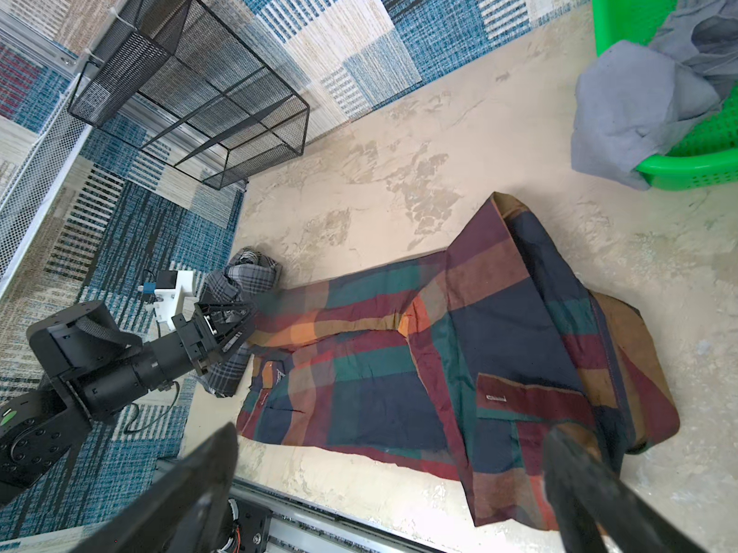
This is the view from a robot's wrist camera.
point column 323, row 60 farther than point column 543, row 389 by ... 0.336 meters
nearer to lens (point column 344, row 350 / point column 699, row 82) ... point column 699, row 82
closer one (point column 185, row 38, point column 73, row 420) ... point column 73, row 420
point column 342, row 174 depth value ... 0.687 meters
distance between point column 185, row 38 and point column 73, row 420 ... 0.638 meters
